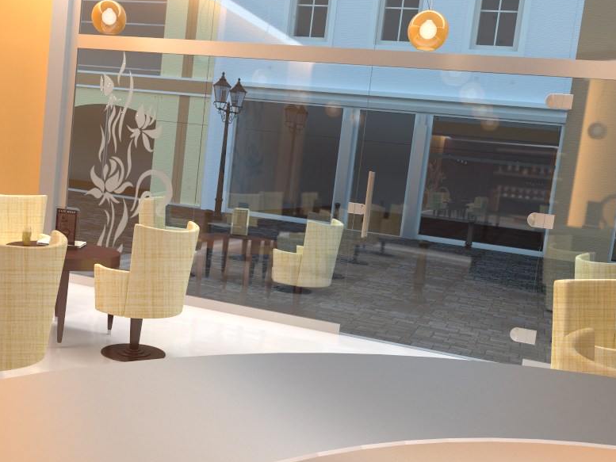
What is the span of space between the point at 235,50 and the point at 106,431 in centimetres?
611

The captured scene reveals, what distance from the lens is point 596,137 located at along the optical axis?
19.3 ft

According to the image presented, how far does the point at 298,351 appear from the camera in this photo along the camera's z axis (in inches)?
230

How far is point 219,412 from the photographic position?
119 cm

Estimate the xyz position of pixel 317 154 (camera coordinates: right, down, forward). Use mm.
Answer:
(87, -720, 6608)

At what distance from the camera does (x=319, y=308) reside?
6.68 m

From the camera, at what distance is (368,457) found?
1134 mm

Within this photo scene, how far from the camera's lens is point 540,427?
1325 millimetres

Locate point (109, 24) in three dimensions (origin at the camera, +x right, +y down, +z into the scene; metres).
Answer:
(-1.72, -1.79, 6.04)

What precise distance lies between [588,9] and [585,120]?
2.91 feet

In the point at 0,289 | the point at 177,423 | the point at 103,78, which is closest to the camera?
the point at 177,423

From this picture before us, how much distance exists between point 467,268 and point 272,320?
6.30ft

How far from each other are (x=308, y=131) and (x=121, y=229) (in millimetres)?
2260

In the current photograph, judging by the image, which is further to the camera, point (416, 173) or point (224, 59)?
point (224, 59)

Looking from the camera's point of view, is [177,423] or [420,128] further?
[420,128]

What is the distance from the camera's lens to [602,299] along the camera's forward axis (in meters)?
4.81

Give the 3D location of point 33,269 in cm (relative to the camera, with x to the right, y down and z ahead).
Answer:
(-137, 19, 345)

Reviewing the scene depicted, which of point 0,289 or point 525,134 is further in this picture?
point 525,134

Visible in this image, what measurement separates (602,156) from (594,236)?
2.16ft

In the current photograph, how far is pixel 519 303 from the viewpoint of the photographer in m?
6.12

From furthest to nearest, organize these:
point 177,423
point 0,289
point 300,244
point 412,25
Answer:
1. point 300,244
2. point 412,25
3. point 0,289
4. point 177,423

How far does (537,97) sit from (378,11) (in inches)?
62.3

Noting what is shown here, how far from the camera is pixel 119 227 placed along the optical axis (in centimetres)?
731
